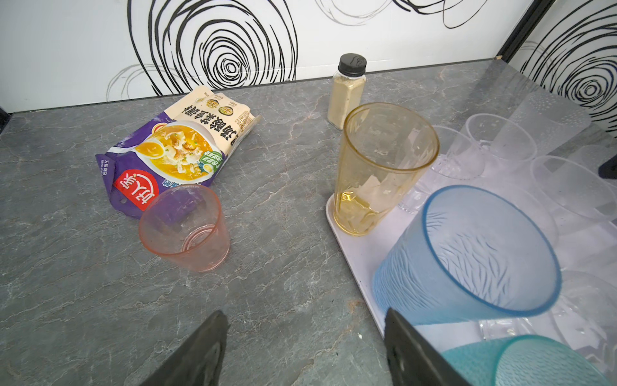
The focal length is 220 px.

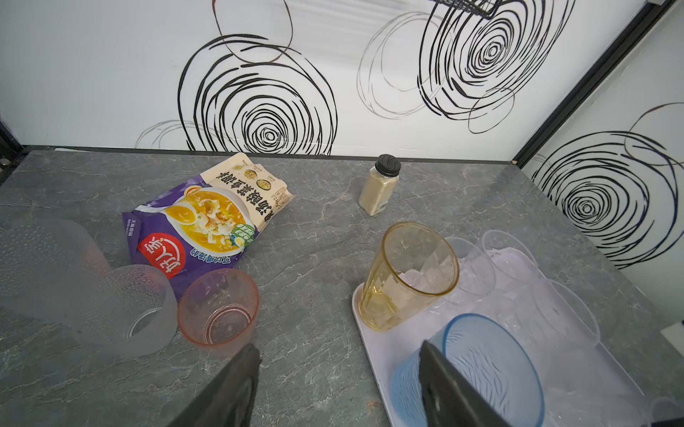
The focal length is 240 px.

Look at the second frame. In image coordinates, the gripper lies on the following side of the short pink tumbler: right.
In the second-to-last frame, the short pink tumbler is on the left.
